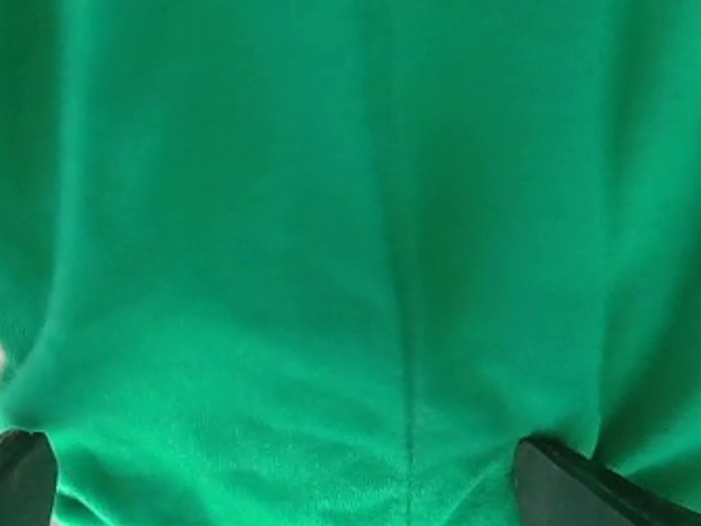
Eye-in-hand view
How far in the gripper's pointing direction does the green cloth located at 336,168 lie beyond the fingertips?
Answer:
Roughly 15 mm.
